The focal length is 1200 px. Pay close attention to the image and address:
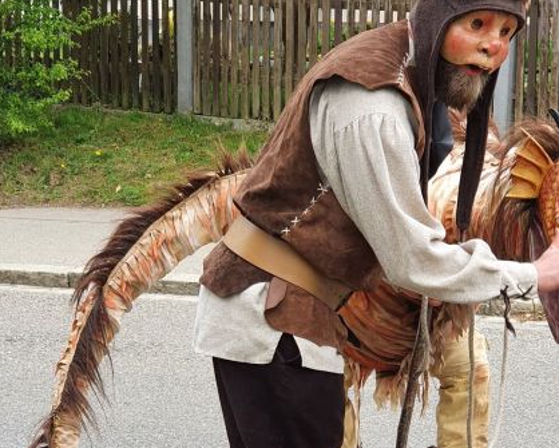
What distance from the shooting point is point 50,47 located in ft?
38.6

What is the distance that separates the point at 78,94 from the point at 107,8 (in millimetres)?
1055

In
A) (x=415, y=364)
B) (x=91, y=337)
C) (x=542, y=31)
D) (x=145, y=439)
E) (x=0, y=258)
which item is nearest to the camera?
(x=415, y=364)

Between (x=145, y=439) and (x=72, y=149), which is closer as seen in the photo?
(x=145, y=439)

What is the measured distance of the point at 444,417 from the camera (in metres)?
4.32

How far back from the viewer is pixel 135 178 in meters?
11.3

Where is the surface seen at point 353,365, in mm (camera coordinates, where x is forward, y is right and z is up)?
(4057, 251, -480)

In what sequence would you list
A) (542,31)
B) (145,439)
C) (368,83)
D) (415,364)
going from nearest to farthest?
(368,83) < (415,364) < (145,439) < (542,31)

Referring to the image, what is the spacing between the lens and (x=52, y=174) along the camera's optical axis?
11364 mm

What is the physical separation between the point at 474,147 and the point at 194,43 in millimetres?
10472

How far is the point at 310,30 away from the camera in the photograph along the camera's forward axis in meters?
12.6

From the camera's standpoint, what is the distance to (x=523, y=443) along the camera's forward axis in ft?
17.7

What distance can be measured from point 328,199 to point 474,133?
0.57m

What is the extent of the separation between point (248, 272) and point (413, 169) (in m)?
0.49

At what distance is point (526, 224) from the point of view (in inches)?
141

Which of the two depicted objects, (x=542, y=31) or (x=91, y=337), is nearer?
(x=91, y=337)

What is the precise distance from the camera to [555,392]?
6.14 m

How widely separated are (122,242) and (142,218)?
0.11 meters

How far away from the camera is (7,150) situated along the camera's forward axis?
39.4ft

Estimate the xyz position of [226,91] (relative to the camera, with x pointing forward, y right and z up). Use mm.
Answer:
(13155, -571, 1436)

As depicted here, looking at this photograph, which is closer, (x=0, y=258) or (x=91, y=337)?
(x=91, y=337)

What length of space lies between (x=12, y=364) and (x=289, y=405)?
4.03 meters

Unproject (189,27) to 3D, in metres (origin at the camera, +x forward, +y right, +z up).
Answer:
(13.28, -0.98, 2.15)
